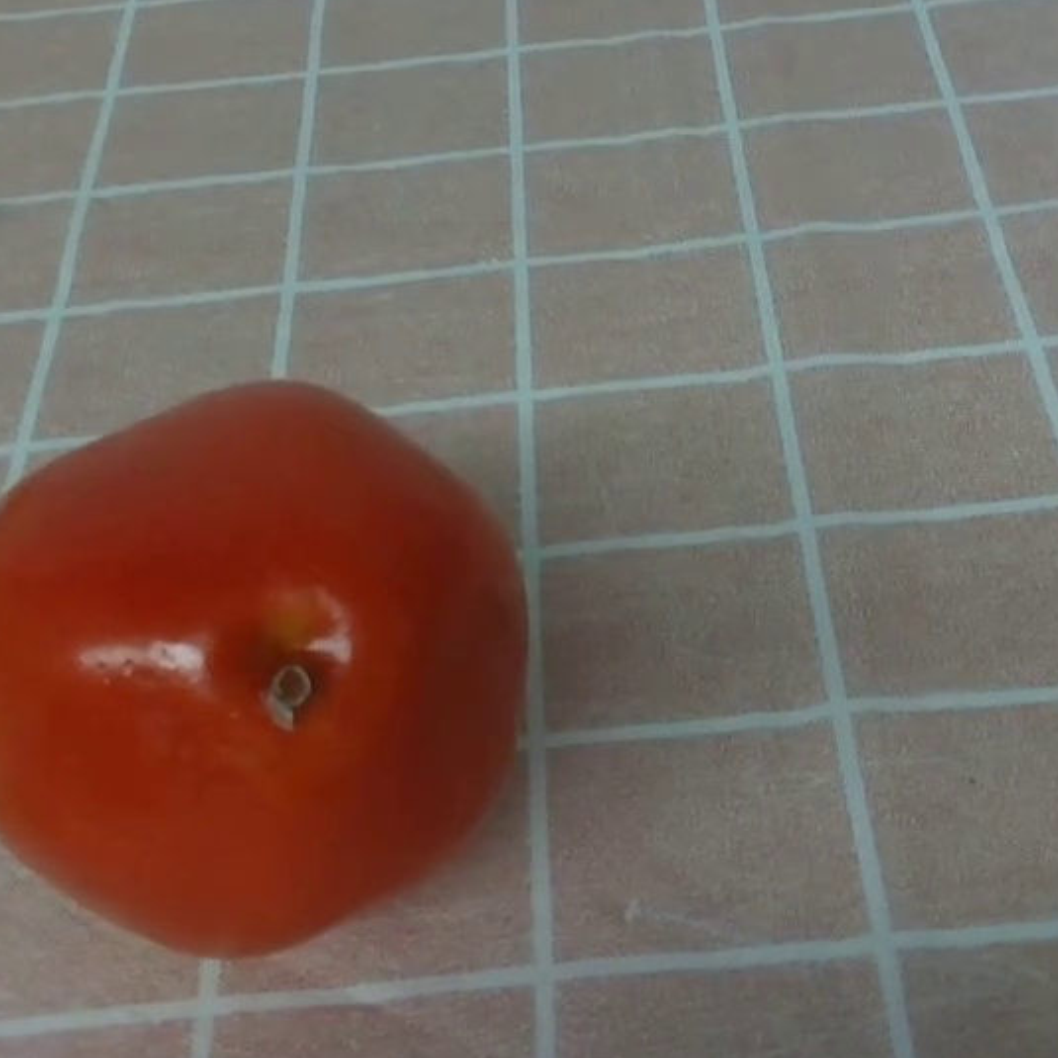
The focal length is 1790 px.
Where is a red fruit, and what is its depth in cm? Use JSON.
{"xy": [240, 663], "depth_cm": 21.6}
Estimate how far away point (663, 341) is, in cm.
35.1
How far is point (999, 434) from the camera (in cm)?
32.6
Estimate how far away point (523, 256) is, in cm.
37.4
